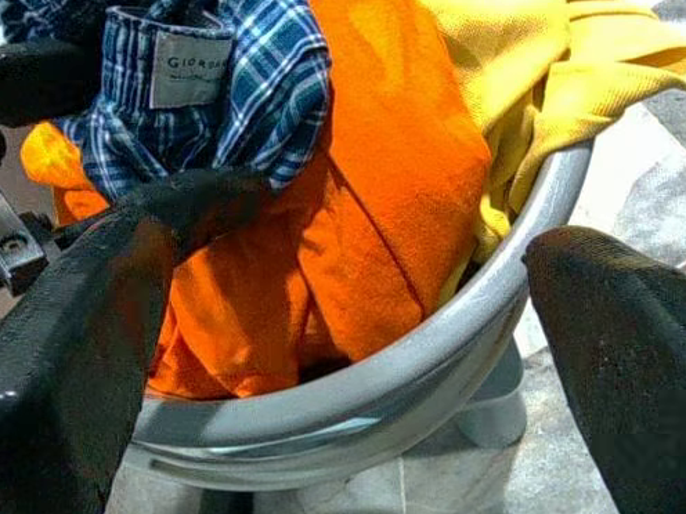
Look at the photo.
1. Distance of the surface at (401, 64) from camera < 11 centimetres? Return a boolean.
false
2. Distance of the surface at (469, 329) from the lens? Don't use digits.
twenty centimetres
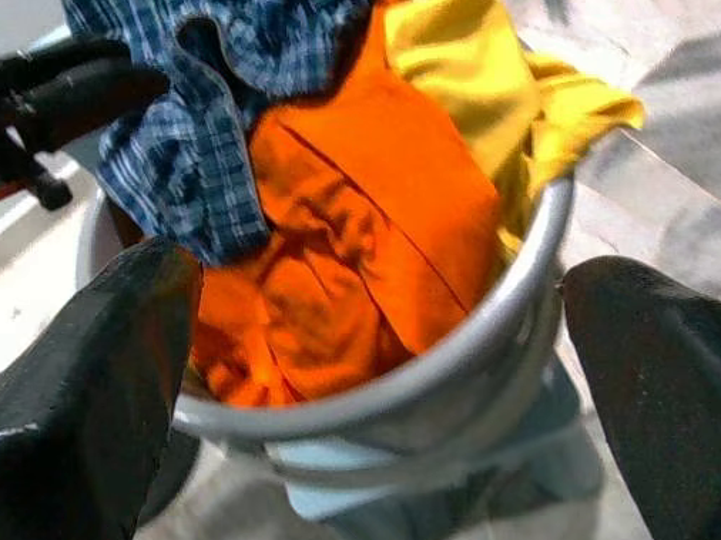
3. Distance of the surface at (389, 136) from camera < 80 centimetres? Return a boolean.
true
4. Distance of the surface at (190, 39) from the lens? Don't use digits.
thirty-three centimetres
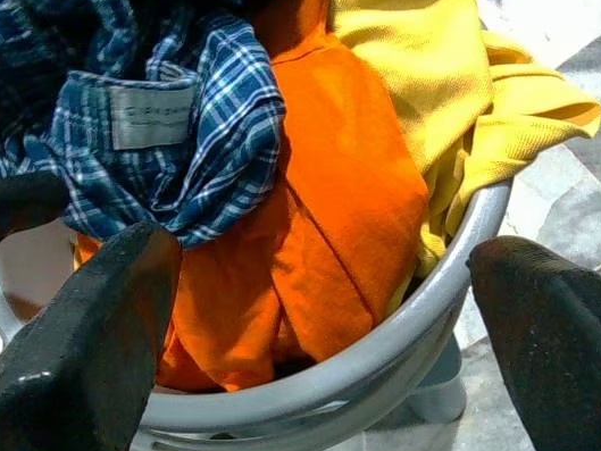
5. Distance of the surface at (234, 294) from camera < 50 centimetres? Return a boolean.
true
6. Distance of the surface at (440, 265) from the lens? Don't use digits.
twenty-one centimetres
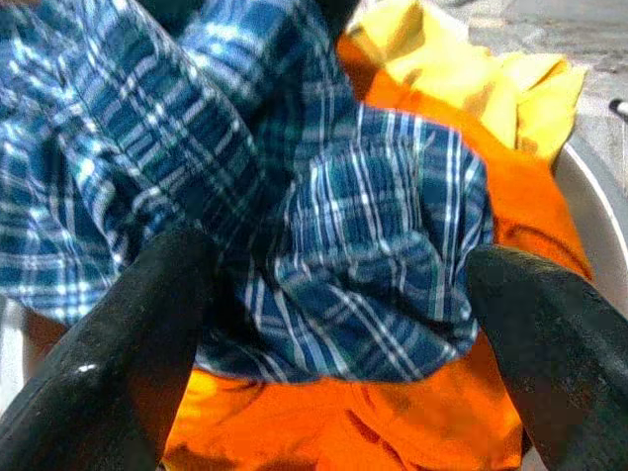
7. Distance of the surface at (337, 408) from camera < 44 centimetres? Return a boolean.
true
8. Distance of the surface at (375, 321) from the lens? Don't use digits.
eleven centimetres
